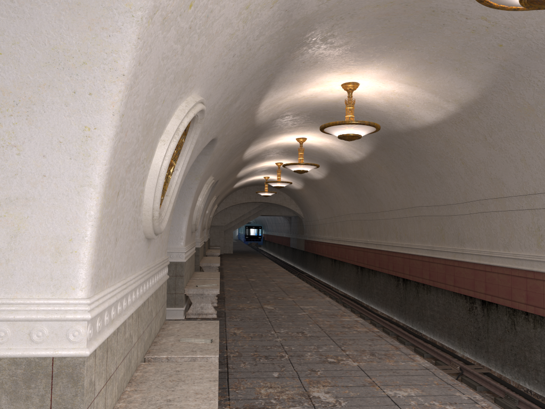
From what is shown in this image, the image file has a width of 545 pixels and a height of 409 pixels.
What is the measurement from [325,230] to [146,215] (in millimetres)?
19173

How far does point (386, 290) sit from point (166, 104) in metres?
12.6

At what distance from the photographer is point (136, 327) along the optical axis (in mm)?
3491

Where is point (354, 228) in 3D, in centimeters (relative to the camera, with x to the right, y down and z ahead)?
(303, 90, 1753)

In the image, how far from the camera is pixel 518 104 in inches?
254

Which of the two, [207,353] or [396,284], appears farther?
[396,284]

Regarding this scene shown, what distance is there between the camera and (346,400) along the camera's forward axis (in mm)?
4348

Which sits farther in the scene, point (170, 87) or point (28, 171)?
point (170, 87)

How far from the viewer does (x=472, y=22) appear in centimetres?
536

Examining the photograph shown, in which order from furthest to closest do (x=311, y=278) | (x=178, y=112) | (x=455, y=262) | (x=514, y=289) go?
(x=311, y=278) → (x=455, y=262) → (x=514, y=289) → (x=178, y=112)

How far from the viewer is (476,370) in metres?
8.54

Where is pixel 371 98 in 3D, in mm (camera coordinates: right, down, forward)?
(1800, -1926, 8605)

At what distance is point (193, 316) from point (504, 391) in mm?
5077

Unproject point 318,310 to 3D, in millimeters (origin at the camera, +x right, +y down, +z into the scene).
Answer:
(897, 2059, 9199)

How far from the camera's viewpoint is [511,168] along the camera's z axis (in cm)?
755

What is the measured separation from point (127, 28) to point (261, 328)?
20.0 ft

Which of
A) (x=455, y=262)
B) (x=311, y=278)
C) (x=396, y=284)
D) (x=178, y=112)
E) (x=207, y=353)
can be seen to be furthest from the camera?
(x=311, y=278)

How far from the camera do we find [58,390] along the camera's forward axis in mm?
2144

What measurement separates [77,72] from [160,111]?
0.93 meters

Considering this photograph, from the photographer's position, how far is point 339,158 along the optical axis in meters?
14.1

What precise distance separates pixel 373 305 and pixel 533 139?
979cm

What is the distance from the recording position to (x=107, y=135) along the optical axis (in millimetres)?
2140

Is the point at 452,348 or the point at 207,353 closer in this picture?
the point at 207,353
